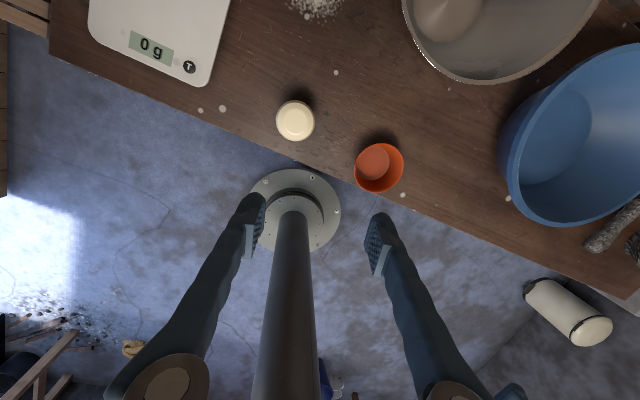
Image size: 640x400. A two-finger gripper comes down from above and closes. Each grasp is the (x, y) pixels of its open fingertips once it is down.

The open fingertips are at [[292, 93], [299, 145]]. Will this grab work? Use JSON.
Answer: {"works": true}

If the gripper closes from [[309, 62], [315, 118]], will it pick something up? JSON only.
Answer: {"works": false, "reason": "finger_hits_object"}

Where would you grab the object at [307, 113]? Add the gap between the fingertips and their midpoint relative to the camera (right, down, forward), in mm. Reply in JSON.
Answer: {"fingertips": [[270, 115], [319, 125]], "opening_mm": 83, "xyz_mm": [-41, -133, 393]}

